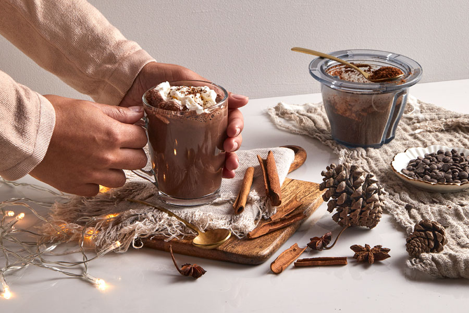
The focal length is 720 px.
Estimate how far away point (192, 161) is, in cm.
73.5
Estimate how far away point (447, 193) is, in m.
0.788
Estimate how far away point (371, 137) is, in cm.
89.6
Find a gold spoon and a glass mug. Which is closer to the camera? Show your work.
Gold spoon: pixel (343, 62), depth ≈ 90.9 cm
Glass mug: pixel (187, 149), depth ≈ 72.5 cm
Comparison: 72.5 < 90.9
Answer: glass mug
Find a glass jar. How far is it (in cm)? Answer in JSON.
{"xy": [365, 98], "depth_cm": 87.1}
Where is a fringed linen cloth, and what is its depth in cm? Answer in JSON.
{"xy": [150, 220], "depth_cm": 72.7}
